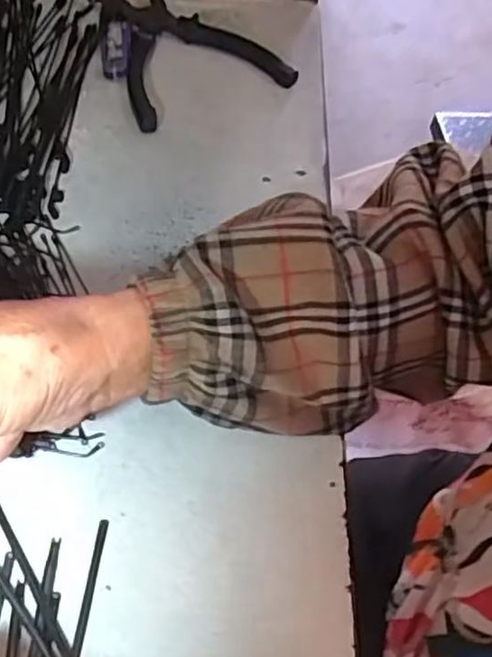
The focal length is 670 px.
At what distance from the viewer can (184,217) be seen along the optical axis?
42.6cm

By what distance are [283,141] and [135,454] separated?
10.06 inches

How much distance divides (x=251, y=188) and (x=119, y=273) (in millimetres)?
111

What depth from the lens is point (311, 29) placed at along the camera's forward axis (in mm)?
556

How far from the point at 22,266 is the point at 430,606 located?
298 millimetres

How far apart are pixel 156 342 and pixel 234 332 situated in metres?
0.032

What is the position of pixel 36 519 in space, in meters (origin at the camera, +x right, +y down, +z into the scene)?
(-0.098, 0.089, 0.301)

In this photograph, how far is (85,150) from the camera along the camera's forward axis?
1.487 ft

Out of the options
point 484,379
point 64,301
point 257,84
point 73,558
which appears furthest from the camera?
point 257,84

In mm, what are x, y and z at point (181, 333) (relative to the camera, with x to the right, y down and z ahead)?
(-28, 3, 274)

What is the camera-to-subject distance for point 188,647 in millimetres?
276

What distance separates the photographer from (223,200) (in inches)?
17.22

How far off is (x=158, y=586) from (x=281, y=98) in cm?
36.0

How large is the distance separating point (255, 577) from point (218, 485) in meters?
0.046

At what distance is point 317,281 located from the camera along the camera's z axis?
28.5cm

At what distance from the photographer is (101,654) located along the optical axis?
0.270 metres

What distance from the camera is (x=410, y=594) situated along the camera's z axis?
15.25 inches

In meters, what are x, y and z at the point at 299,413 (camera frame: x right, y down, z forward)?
(0.024, 0.040, 0.317)

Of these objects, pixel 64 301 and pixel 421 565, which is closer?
pixel 64 301

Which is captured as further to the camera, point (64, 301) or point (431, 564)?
point (431, 564)

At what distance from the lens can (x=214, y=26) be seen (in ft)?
1.763

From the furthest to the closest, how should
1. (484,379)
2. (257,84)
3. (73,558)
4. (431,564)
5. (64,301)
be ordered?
(257,84) > (431,564) > (484,379) > (73,558) > (64,301)

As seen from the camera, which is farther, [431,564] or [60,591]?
[431,564]
